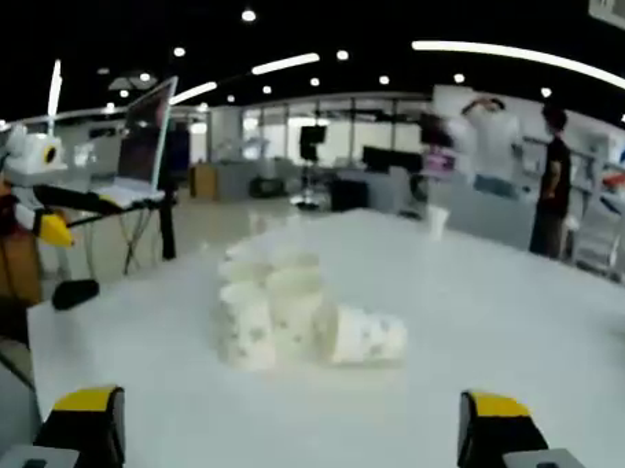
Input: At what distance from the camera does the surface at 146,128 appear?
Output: ~54.8 cm
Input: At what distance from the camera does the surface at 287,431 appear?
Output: ~21.9 cm
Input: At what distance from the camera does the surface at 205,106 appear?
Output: ~529.0 cm
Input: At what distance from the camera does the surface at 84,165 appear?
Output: ~426.0 cm
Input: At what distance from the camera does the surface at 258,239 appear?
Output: ~76.6 cm
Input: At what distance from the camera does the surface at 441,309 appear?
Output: ~45.6 cm
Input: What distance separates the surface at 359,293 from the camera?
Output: ~50.2 cm
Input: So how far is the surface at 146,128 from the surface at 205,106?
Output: ~561.2 cm
